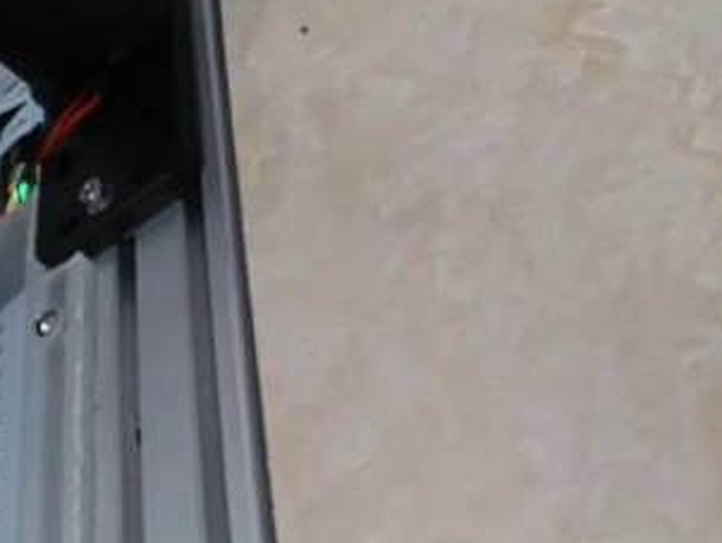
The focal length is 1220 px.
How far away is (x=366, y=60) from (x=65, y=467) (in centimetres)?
15.3

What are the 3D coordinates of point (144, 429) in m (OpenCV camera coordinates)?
(-0.062, 0.045, 0.346)

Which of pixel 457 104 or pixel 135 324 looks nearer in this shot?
pixel 457 104

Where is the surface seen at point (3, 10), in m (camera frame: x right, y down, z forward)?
(-0.124, -0.092, 0.412)

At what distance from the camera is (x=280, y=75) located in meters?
0.400

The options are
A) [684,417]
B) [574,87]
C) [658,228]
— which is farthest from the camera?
[574,87]

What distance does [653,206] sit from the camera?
27.4 centimetres

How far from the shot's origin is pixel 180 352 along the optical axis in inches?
13.95

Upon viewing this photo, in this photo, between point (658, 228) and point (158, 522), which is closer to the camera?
point (658, 228)

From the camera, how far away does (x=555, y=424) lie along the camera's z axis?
0.260 meters

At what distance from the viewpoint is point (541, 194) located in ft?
0.977

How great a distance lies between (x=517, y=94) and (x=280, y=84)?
0.100 metres

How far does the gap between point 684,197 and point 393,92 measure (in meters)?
0.113

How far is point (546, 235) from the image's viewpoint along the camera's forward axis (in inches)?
11.44

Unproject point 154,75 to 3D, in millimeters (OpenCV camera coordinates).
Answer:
(-73, -70, 427)

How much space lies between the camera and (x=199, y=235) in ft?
1.246

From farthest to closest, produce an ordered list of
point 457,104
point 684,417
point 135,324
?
point 135,324 > point 457,104 > point 684,417

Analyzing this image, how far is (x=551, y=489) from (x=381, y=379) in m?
0.062

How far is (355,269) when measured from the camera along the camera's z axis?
12.84 inches

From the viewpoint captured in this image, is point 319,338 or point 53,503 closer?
point 319,338

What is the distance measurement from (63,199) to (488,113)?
0.171 metres

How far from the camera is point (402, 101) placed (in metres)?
0.352

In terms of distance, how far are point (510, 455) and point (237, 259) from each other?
0.129m
